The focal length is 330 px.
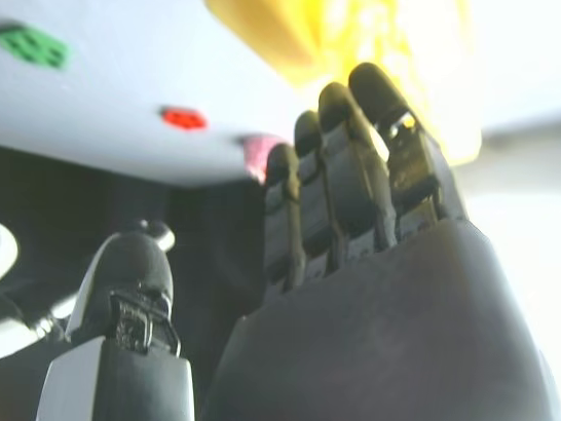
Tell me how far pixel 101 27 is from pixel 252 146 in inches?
8.48

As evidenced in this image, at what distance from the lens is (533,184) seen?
1.157 ft

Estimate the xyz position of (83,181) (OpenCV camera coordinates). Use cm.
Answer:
(-34.8, -5.2, 60.7)

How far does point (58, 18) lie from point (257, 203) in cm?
44.1

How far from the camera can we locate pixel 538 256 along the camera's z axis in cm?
35.6

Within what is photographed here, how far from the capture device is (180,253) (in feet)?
2.475

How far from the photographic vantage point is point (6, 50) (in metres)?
0.265

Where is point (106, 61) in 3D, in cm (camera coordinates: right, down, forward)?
(-14.3, -12.3, 28.0)

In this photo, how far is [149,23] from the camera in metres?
0.231

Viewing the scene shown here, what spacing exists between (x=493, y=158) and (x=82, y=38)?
424 mm

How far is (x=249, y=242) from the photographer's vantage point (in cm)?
64.5

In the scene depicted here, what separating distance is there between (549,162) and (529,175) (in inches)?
0.86

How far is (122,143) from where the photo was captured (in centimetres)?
47.7

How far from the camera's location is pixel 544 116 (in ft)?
1.049

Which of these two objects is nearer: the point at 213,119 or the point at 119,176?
the point at 213,119

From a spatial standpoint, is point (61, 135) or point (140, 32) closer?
point (140, 32)

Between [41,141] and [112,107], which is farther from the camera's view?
[41,141]

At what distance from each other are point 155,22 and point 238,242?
1.539 ft

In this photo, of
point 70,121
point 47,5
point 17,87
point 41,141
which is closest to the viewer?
point 47,5

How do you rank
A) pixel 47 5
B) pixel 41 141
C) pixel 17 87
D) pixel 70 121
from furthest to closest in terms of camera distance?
pixel 41 141, pixel 70 121, pixel 17 87, pixel 47 5

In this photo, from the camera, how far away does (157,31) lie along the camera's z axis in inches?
9.44

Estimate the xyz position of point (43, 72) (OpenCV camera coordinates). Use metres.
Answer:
(-0.208, -0.122, 0.301)

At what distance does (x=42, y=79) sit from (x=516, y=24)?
38.5 cm
